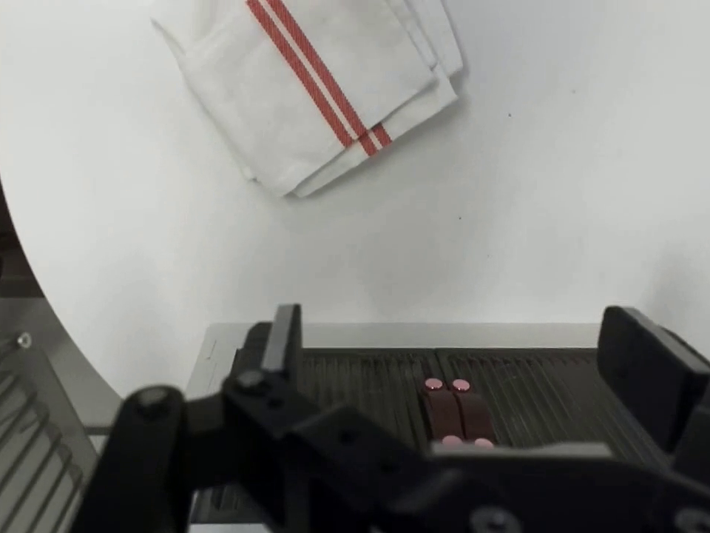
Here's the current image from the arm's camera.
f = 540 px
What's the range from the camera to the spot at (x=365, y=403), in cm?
around 48.4 cm
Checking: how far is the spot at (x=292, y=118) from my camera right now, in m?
around 0.445 m
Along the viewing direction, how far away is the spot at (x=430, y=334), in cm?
around 56.8 cm
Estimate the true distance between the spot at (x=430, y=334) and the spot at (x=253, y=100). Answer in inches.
around 11.4 in
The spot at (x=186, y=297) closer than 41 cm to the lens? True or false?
false
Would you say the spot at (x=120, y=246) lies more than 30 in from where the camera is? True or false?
false
